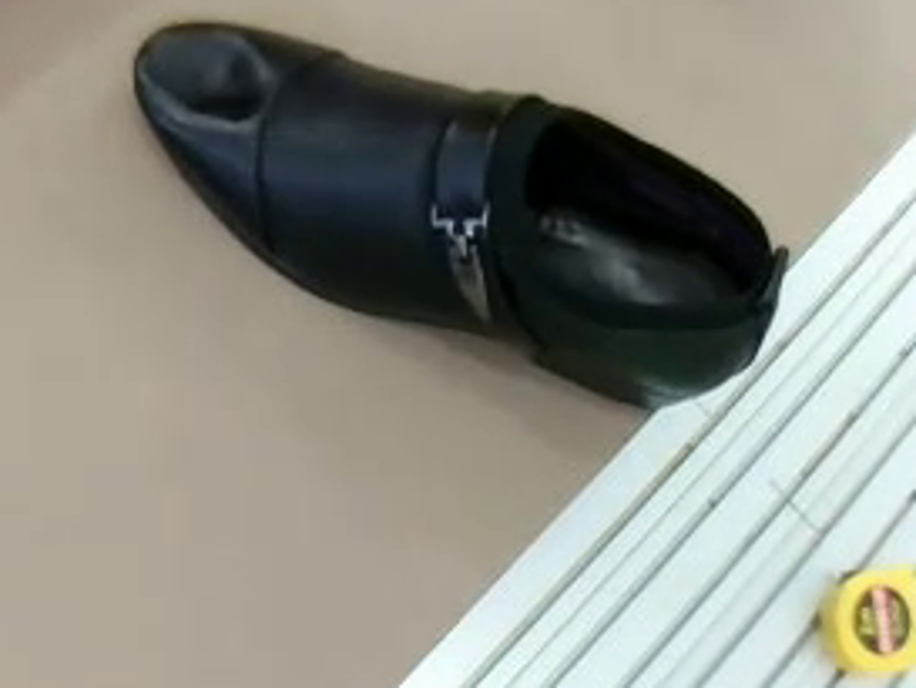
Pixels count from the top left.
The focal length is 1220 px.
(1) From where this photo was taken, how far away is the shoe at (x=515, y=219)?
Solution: 0.425 m
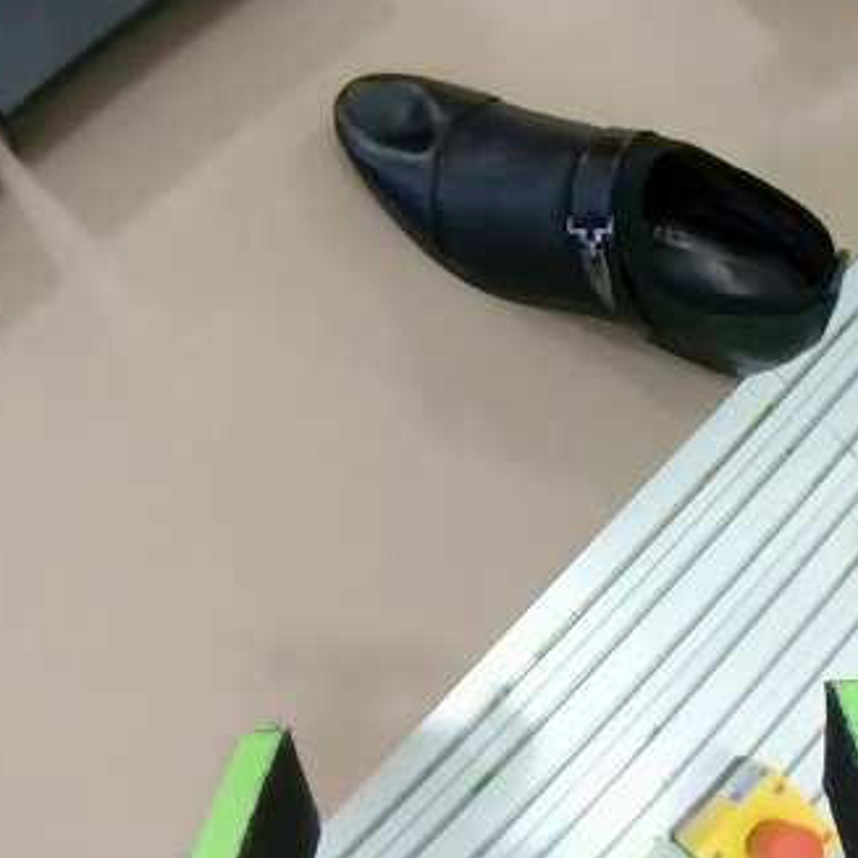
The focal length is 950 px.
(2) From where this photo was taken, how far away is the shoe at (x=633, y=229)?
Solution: 0.424 m
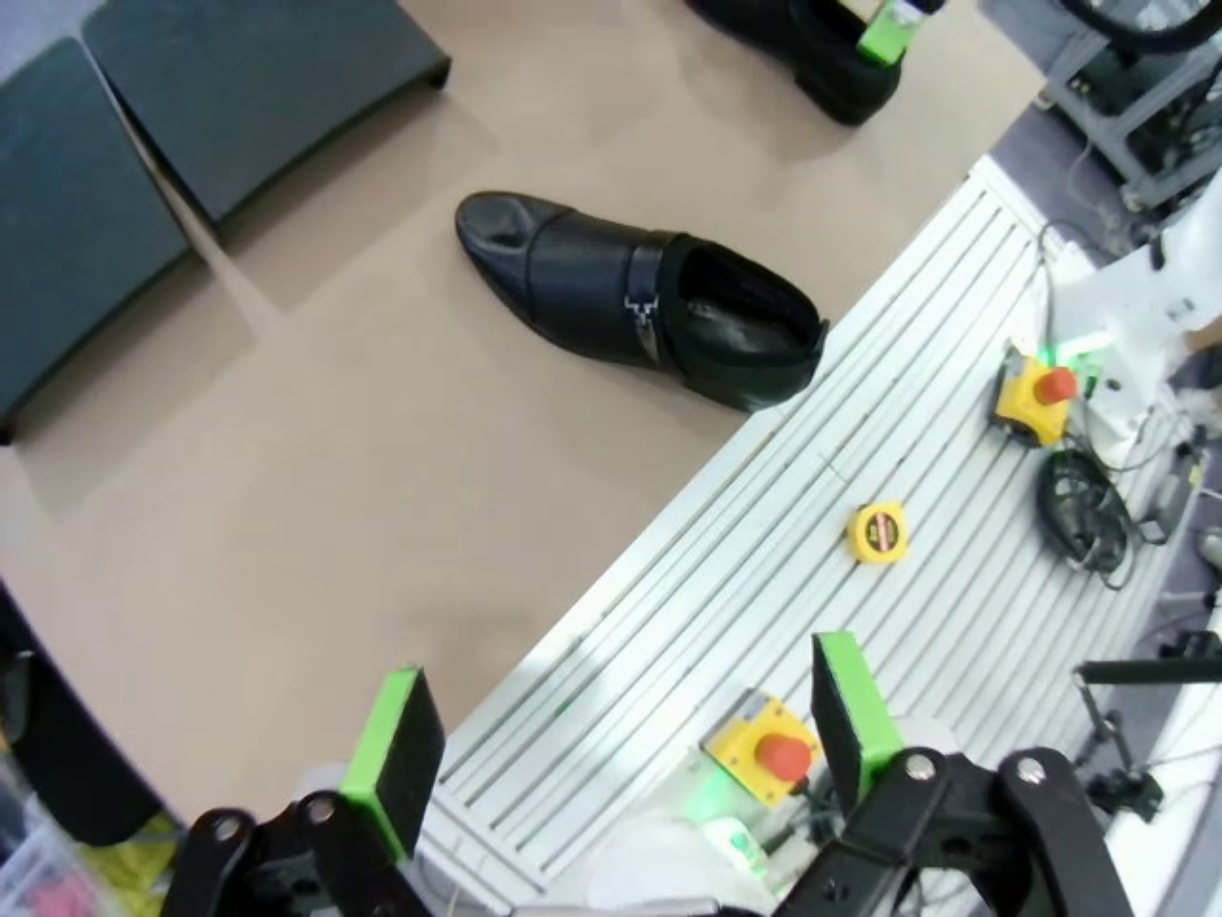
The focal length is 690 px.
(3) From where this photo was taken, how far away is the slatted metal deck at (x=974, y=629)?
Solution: 0.675 m
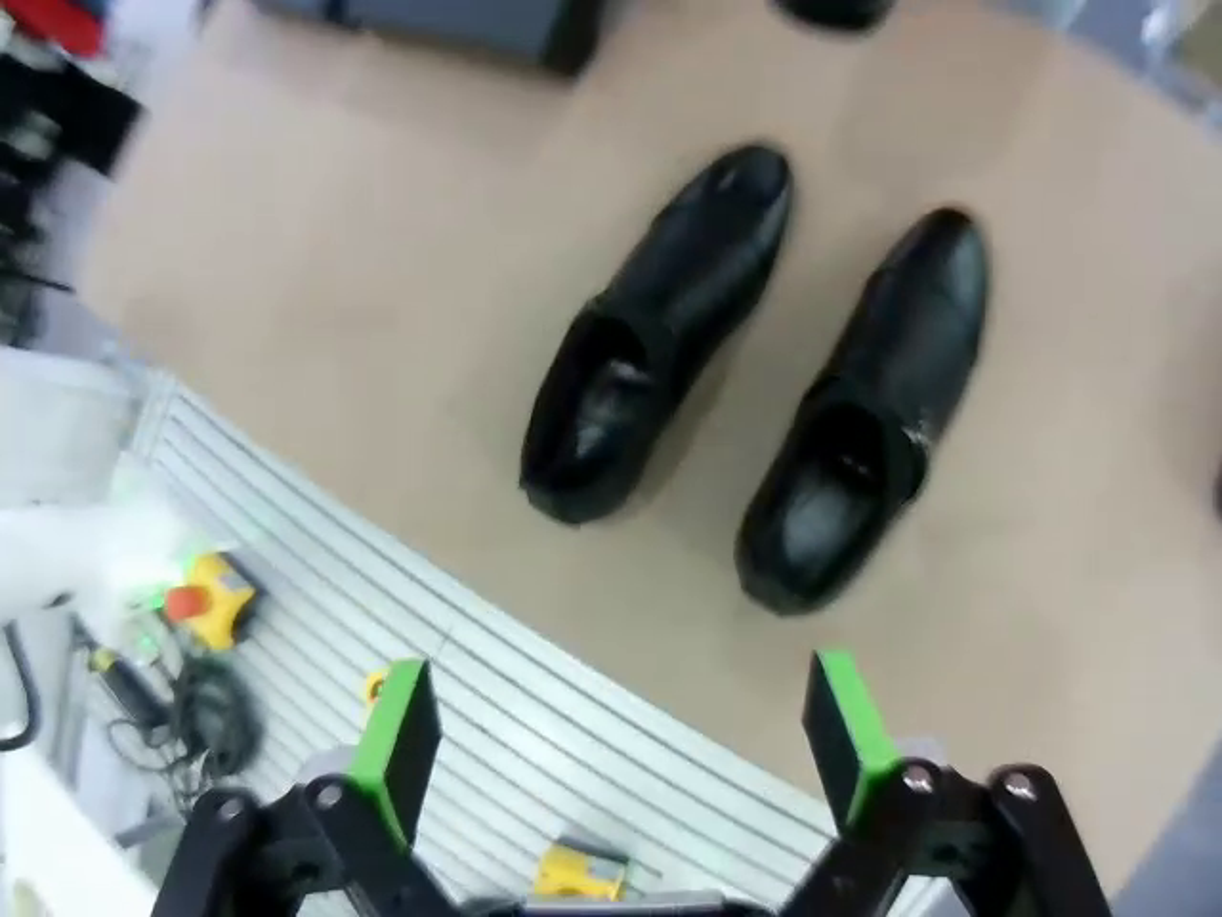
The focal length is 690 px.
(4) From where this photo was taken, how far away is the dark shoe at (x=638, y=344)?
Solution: 0.395 m
